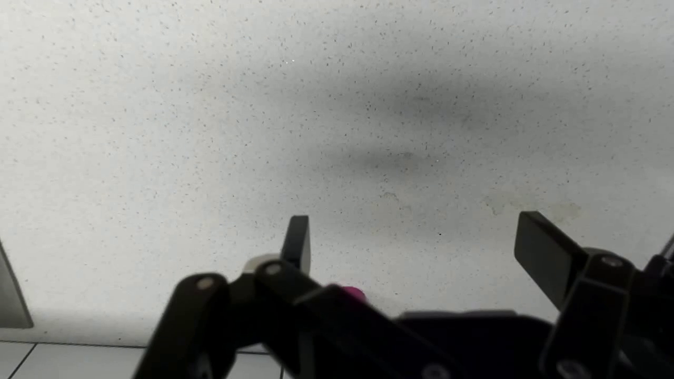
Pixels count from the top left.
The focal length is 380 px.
What's the range from the camera to the point at (x=88, y=217)?
1) 4 inches
2) 20 inches
3) 9 inches
4) 43 inches
Answer:
2
Which object has the greater depth, the point at (x=648, y=37) or the point at (x=96, y=337)?
1) the point at (x=648, y=37)
2) the point at (x=96, y=337)
Answer:
2
The point at (x=622, y=235) — depth?
1) 21 inches
2) 15 inches
3) 30 inches
4) 42 inches
Answer:
1
Check whether the distance from the camera to the point at (x=488, y=241) is below 9.3 inches.
1) Yes
2) No
Answer:
2
Need depth of the point at (x=544, y=63) from the camera.
1) 28 inches
2) 47 inches
3) 16 inches
Answer:
3
